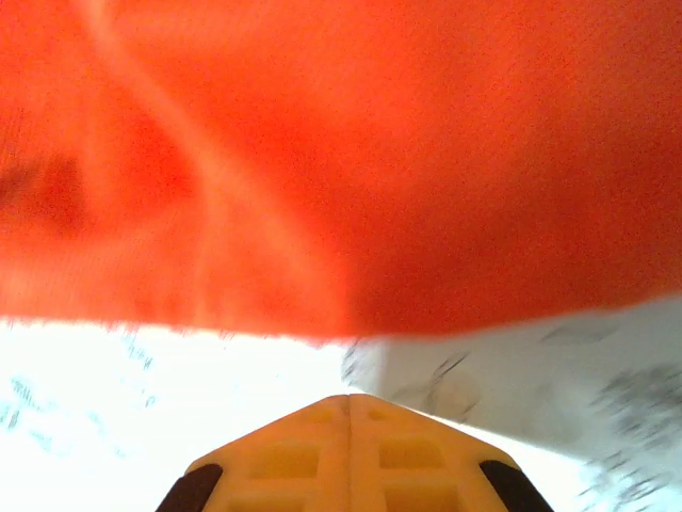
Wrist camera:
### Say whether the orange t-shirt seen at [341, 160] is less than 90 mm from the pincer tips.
yes

